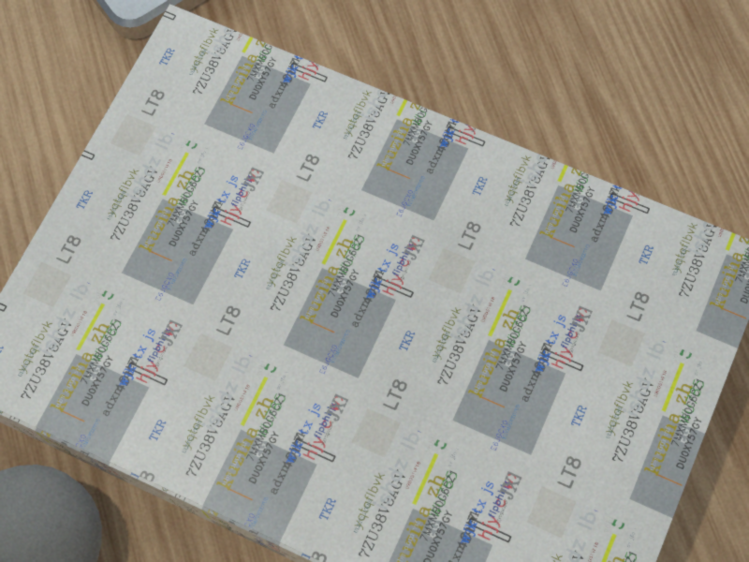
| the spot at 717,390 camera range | 0.381 m |
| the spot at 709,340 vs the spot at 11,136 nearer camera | the spot at 709,340 |
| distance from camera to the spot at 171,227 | 0.400 m |
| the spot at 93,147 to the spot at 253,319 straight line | 0.079 m |
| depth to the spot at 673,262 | 0.394 m |
